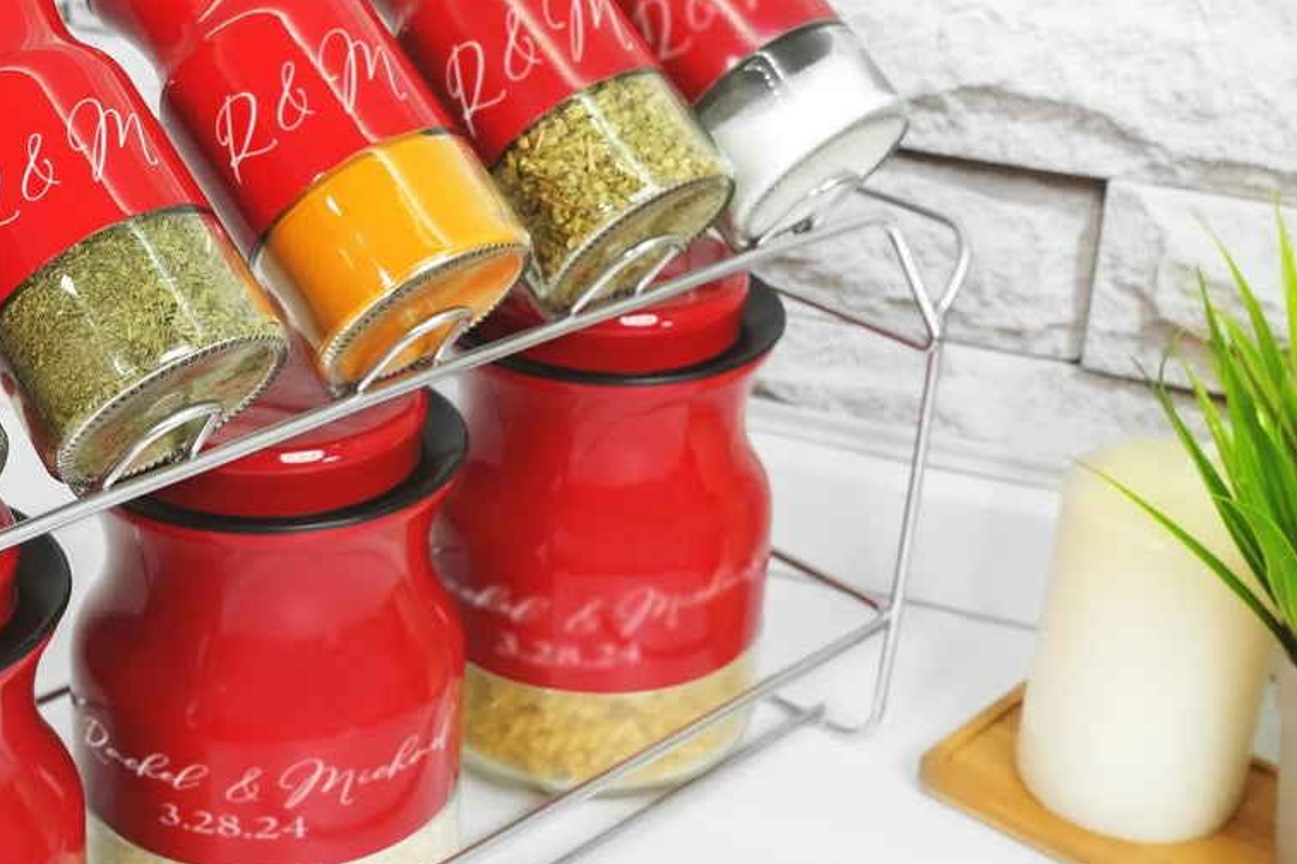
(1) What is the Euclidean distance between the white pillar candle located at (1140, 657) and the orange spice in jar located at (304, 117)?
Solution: about 24.7 cm
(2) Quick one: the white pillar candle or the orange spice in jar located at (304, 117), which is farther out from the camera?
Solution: the white pillar candle
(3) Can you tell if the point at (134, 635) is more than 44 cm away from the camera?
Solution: yes
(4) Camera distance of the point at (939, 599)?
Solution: about 82.6 cm
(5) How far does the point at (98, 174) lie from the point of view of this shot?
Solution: about 54.4 cm
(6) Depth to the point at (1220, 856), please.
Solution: about 70.2 cm
